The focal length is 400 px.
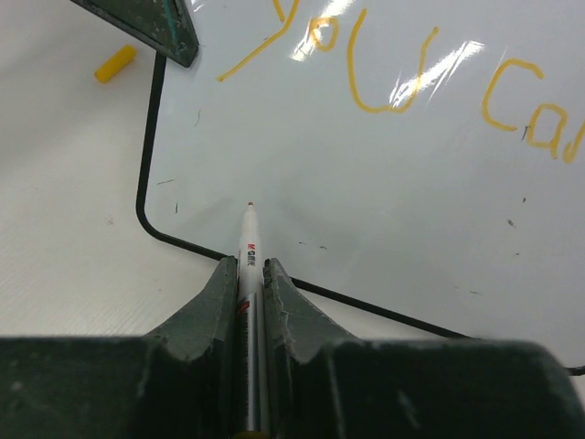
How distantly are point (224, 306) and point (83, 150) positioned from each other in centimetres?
25.3

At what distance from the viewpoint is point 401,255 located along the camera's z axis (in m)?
0.245

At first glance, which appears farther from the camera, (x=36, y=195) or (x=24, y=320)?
(x=36, y=195)

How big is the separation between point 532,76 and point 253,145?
142 millimetres

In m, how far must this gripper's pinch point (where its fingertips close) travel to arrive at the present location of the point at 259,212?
0.098

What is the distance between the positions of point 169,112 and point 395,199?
140 millimetres

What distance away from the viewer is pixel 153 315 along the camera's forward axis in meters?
0.249

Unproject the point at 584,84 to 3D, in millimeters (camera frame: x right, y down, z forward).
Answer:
(136, -63, 198)

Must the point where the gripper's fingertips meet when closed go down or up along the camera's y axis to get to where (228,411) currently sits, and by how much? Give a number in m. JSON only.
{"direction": "down", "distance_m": 0.025}

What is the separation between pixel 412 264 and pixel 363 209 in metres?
0.047

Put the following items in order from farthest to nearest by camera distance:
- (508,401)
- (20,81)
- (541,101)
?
(20,81) → (541,101) → (508,401)

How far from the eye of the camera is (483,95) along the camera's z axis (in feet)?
0.671

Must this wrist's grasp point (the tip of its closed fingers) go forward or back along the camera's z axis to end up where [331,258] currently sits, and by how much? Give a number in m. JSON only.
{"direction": "forward", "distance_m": 0.102}

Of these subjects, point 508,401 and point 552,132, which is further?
point 552,132

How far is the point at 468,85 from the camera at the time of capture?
203mm

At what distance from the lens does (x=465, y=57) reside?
0.197 metres

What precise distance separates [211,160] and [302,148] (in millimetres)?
55

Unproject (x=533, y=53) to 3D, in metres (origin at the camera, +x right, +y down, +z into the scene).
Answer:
(0.111, -0.077, 0.194)

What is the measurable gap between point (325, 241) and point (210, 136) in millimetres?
94

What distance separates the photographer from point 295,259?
25.4 cm

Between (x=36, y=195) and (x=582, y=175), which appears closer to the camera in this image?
(x=582, y=175)

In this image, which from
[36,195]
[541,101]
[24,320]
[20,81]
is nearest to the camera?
[541,101]

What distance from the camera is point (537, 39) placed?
191mm

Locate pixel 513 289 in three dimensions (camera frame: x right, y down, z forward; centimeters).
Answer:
(13.0, 4.2, 24.5)

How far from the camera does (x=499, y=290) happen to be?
0.809 ft

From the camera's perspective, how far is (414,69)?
20.2 cm

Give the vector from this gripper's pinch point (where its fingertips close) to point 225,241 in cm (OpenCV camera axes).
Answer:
(-2.9, -0.3, 10.7)
